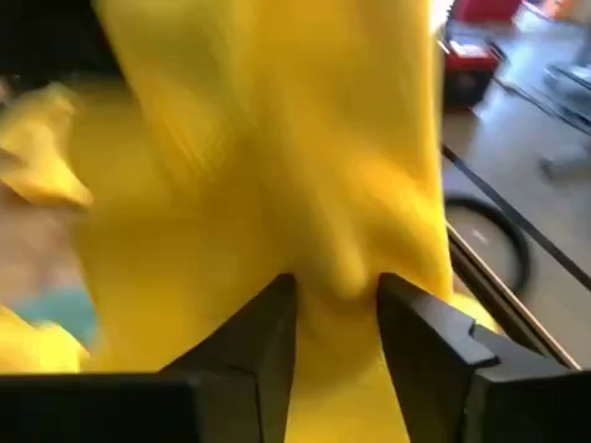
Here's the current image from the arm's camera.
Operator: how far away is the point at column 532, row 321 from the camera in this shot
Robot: 38.1 cm.
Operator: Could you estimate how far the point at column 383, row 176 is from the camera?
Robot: 10.4 cm.
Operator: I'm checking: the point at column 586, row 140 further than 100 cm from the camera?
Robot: Yes.
